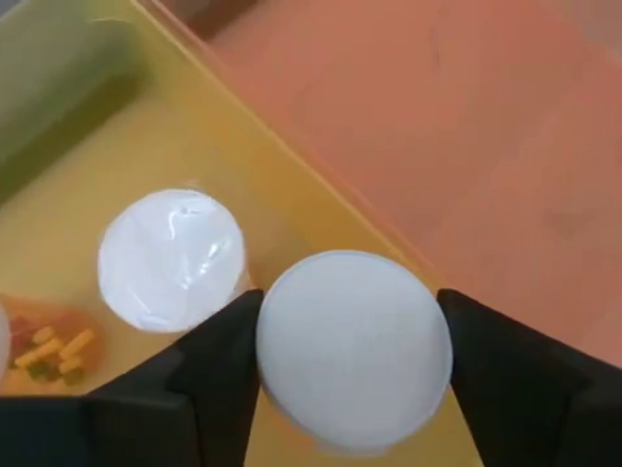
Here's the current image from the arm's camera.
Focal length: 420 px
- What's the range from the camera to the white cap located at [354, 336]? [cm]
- 9.0 cm
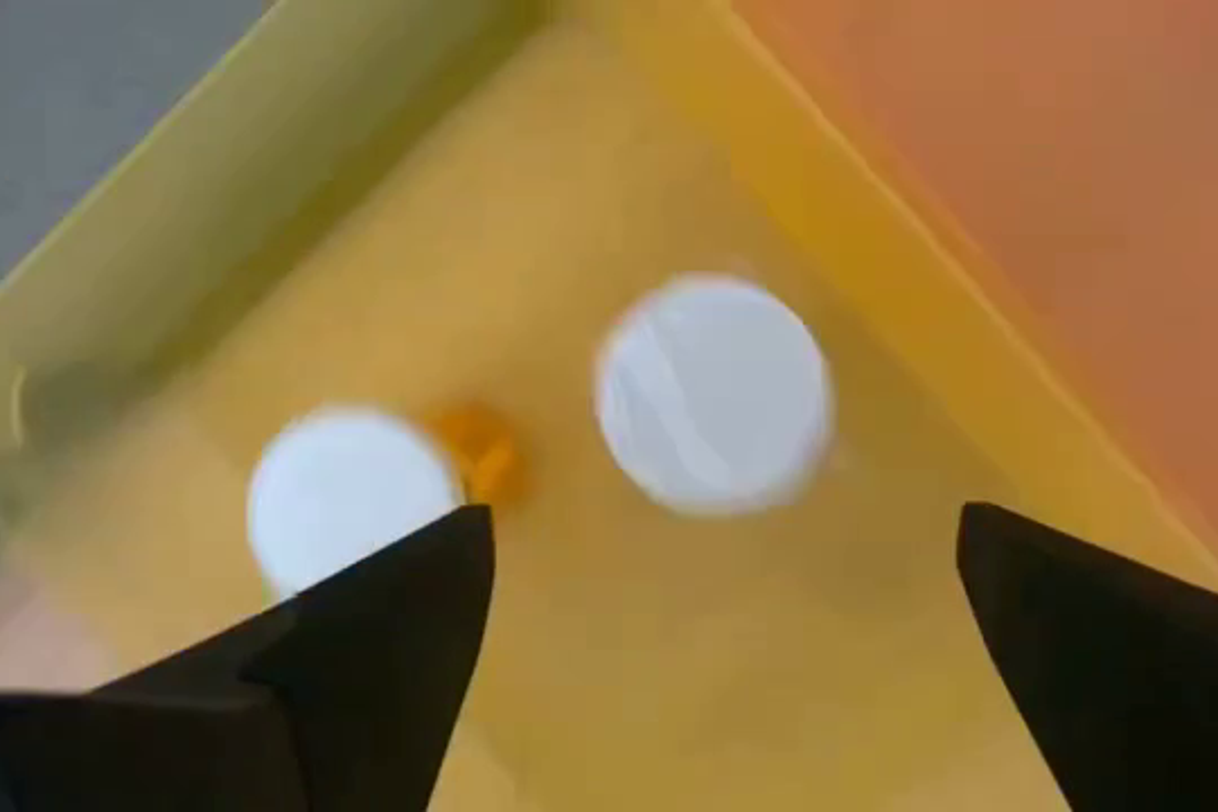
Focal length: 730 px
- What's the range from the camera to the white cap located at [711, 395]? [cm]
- 14.1 cm
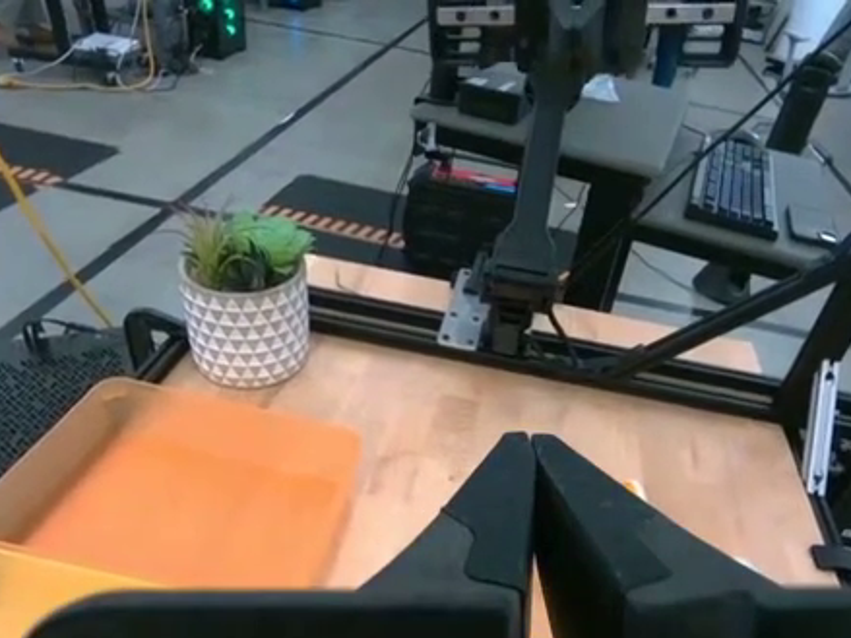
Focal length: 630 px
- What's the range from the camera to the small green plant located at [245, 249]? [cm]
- 62.6 cm
